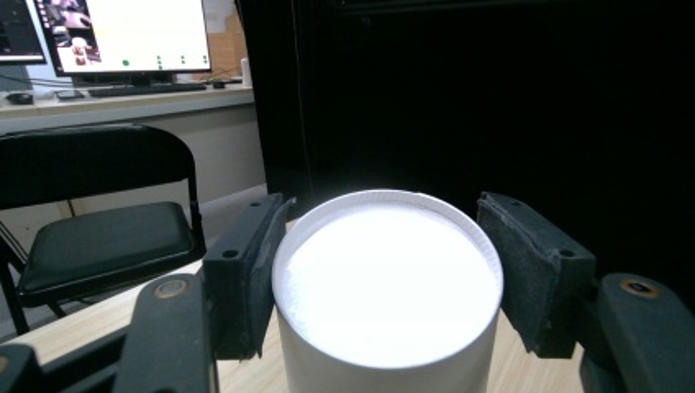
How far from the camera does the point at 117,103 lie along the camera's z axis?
1261 millimetres

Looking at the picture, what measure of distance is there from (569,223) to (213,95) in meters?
1.37

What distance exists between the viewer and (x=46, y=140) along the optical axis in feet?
2.27

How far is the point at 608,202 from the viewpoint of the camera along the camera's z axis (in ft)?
2.90

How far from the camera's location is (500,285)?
7.7 cm

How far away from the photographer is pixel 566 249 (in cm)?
7.2

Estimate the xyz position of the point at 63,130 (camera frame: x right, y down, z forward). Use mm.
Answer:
(-574, -135, 711)

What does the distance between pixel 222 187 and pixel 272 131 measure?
1.404 ft

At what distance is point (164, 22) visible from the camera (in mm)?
1511

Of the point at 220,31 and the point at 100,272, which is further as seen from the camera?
the point at 220,31

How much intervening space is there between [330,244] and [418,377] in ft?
0.12

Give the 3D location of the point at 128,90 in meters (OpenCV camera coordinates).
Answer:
(-0.880, -0.426, 1.418)

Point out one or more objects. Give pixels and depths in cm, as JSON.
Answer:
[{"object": "white cup", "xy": [386, 287], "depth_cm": 8.1}]

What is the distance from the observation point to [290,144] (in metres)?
1.47

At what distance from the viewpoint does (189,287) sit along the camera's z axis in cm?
6.7

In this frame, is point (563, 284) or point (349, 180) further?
point (349, 180)

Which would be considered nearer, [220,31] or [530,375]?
[530,375]

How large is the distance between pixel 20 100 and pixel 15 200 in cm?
66.5
